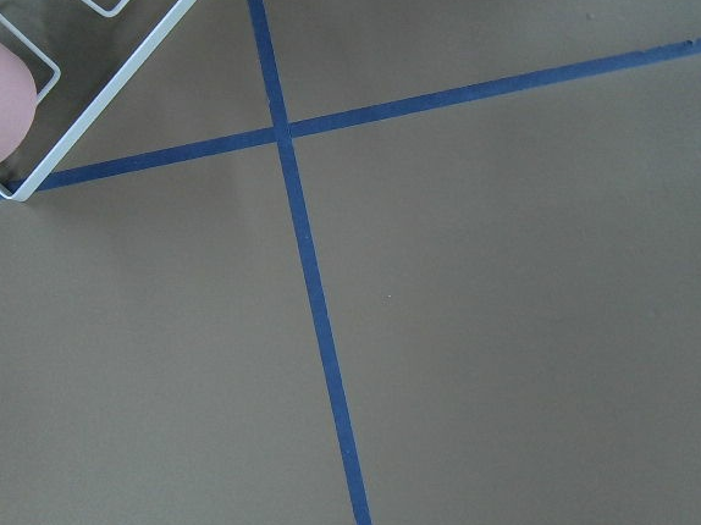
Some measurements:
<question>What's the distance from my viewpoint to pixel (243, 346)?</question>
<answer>~0.356 metres</answer>
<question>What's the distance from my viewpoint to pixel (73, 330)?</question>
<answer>~0.355 metres</answer>
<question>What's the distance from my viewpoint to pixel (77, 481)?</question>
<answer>~0.354 metres</answer>
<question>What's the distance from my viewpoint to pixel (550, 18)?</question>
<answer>~0.360 metres</answer>
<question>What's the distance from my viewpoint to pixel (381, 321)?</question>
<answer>~0.358 metres</answer>
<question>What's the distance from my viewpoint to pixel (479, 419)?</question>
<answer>~0.359 metres</answer>
